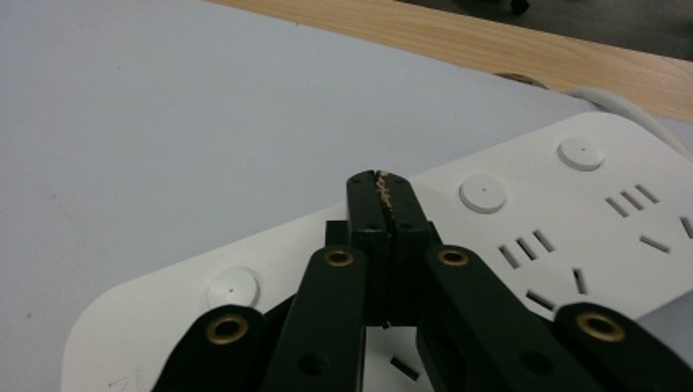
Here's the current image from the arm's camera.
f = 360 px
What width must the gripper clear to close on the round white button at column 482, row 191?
15 mm.
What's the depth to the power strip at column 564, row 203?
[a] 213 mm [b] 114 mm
b
